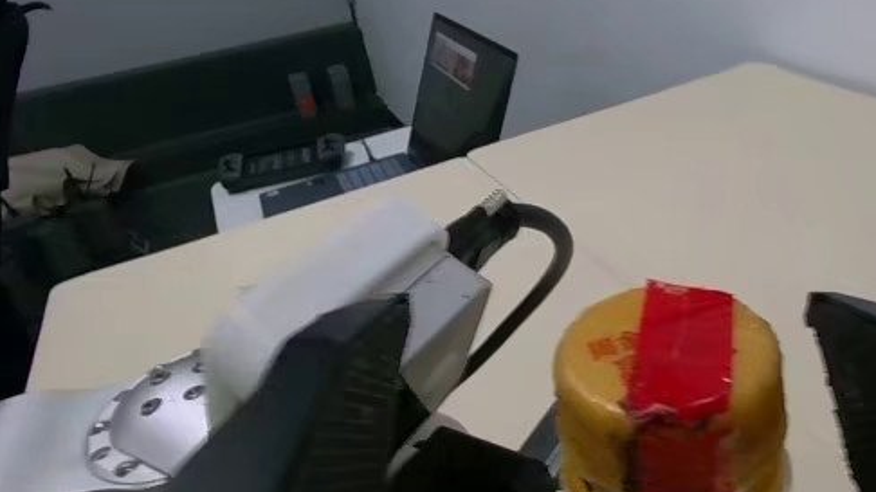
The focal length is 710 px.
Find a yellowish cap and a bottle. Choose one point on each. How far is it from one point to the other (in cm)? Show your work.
Yellowish cap: pixel (601, 435), depth ~ 7.8 cm
Bottle: pixel (667, 372), depth ~ 7.9 cm
Difference in the image plane ~ 1.0 cm
Depth difference = 7.9 - 7.8 = 0.1 cm
Straight-line distance = sqrt(difference in the image plane**2 + depth difference**2) = sqrt(1.0**2 + 0.1**2) = 1.0 cm
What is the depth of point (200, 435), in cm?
19.1
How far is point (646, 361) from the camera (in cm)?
8.2
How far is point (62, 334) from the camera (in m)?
0.548
